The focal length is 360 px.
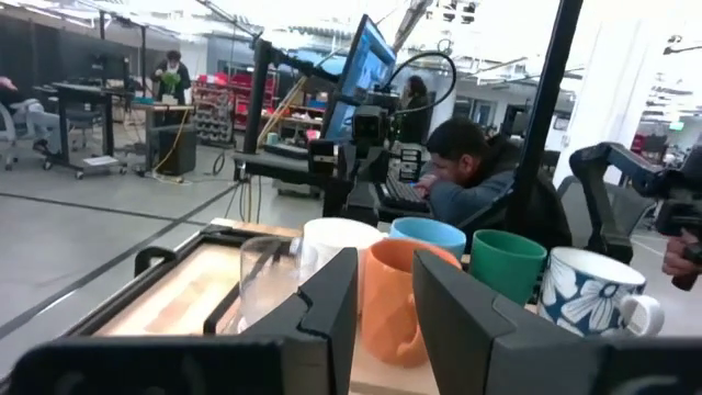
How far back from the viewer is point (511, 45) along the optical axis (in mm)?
4407

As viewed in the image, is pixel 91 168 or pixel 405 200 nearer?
pixel 405 200

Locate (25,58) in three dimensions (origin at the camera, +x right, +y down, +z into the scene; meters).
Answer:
(-3.282, -1.418, 3.525)

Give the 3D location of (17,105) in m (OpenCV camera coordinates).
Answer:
(-3.525, -0.991, 3.685)

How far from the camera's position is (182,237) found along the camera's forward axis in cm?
272.9

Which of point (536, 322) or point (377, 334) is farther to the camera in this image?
point (377, 334)

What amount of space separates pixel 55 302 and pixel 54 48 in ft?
9.933

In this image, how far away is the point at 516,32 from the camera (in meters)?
4.349

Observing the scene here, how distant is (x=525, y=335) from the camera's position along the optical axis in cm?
5.7

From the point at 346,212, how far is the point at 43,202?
3.357m

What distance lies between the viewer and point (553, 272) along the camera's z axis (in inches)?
14.21

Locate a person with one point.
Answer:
(466, 165)

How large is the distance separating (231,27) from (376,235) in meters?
5.344

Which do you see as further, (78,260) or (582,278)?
(78,260)

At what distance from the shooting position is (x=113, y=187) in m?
3.566

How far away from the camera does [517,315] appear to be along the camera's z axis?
65 millimetres

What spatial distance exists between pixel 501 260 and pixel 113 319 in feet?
1.853

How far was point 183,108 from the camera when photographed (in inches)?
178.83
